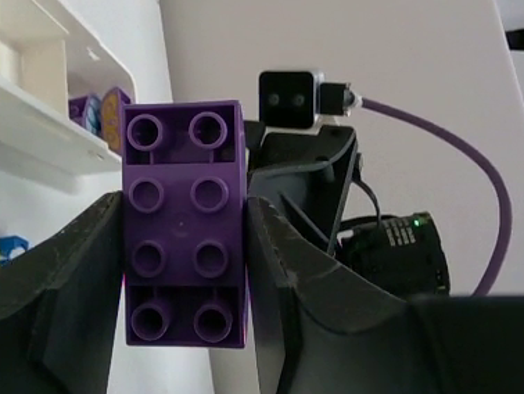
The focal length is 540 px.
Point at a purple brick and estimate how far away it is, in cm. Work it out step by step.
Location: (182, 149)
Edge pixels: (185, 104), (185, 344)
Size in the image = 344 − 104 = 240 px
Physical size ≈ 6.1 cm
Depth = focal length × physical size ÷ size in the image = 540 × 6.1 ÷ 240 = 13.7 cm
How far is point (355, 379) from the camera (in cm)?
5.1
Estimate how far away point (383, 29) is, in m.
0.882
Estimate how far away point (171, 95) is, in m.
0.936
